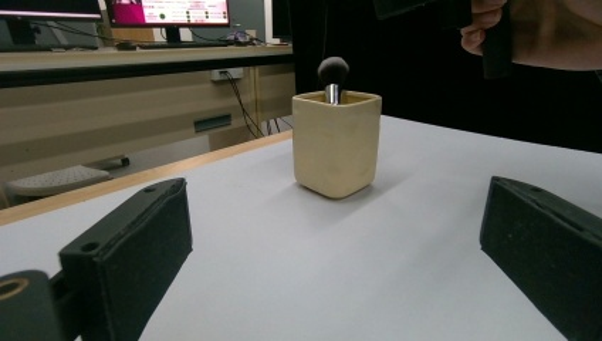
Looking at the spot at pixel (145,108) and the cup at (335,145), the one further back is the spot at pixel (145,108).
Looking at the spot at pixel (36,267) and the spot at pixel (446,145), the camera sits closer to the spot at pixel (36,267).
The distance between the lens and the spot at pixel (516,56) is 30.2 cm.
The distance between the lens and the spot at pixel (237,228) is 30.6 cm.
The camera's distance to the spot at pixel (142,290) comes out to 7.1 cm.
